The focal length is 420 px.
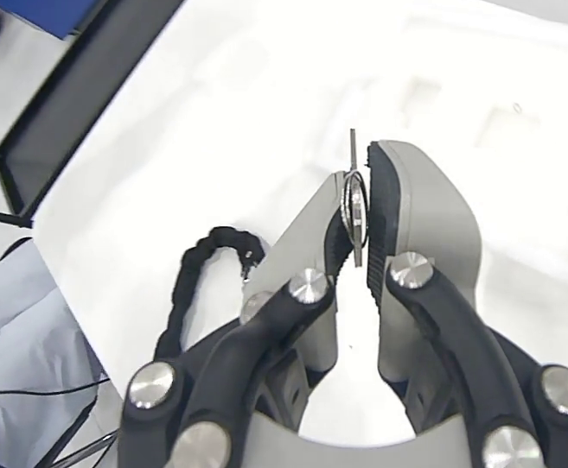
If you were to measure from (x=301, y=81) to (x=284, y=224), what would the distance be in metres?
0.18

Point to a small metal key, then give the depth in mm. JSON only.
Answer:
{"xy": [354, 194], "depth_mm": 111}

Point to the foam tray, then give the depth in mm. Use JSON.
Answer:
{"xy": [524, 130], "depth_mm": 313}

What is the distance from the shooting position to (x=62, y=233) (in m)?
0.69

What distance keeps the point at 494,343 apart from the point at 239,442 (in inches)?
1.77

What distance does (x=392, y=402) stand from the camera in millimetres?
370

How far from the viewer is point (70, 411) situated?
813 millimetres

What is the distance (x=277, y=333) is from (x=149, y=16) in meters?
1.26

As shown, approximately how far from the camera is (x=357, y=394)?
15.32 inches

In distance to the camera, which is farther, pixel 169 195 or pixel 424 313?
pixel 169 195

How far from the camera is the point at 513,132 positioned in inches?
12.52

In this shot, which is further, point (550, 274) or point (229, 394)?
point (550, 274)

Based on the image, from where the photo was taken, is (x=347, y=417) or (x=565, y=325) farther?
(x=347, y=417)

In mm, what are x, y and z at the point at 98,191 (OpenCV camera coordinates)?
(-271, -67, 665)

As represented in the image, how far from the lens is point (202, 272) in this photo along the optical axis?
51.9 centimetres

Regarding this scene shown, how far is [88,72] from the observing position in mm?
1228

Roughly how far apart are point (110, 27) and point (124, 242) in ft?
3.05

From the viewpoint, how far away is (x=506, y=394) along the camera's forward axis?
0.212 feet

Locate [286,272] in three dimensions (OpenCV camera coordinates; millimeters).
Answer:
(0, 8, 100)
